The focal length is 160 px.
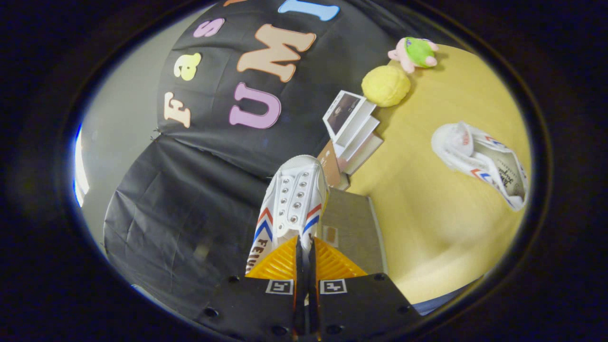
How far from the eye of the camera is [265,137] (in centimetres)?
96.3

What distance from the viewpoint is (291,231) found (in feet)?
0.446

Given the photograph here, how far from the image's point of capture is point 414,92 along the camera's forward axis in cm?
31.0

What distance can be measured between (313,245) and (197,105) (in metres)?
1.150

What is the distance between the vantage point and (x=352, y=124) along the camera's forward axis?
40.4cm

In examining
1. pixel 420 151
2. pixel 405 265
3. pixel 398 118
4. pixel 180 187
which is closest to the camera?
pixel 405 265

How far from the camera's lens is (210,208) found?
78.0 cm

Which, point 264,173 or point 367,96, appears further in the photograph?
point 264,173

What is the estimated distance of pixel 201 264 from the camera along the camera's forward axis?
1.790ft

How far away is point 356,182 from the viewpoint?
0.473m

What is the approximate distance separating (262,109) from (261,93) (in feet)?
0.386

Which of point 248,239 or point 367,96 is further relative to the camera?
point 248,239

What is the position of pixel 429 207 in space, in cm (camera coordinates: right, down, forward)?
(22.5, 6.4, 22.1)

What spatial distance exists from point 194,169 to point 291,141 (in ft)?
2.320

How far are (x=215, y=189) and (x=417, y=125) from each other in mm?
1055

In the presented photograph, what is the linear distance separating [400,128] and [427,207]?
0.260 meters

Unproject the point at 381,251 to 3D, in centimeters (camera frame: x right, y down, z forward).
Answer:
(15.0, 17.4, 26.1)

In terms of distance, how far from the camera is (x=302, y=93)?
0.739 metres

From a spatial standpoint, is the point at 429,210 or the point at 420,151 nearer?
the point at 429,210

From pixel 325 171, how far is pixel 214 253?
753 mm

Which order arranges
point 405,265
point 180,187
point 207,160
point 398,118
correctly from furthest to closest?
point 207,160 → point 180,187 → point 398,118 → point 405,265

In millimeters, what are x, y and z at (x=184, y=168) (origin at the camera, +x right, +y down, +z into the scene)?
(-852, -65, 825)

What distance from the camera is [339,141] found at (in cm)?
44.3
